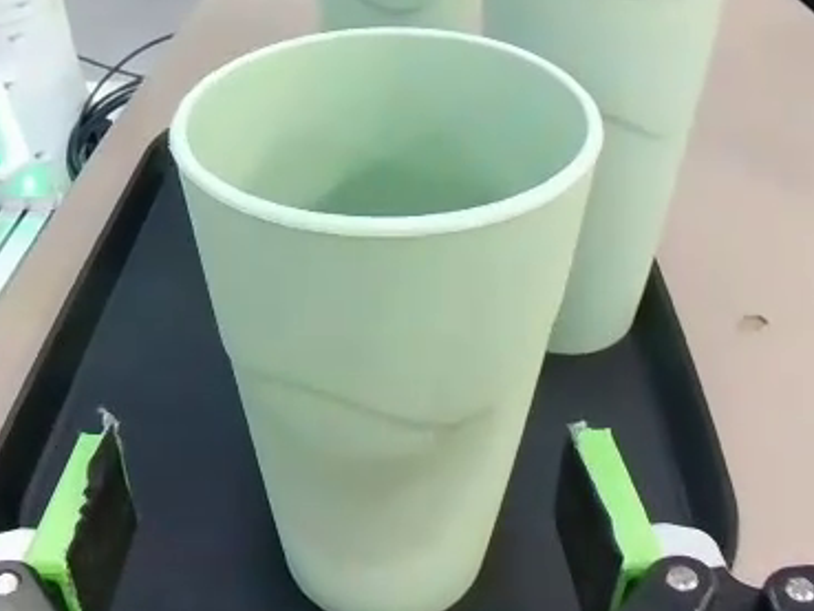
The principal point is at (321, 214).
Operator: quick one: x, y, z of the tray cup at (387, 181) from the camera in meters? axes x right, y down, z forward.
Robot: 0.017, -0.011, 0.211
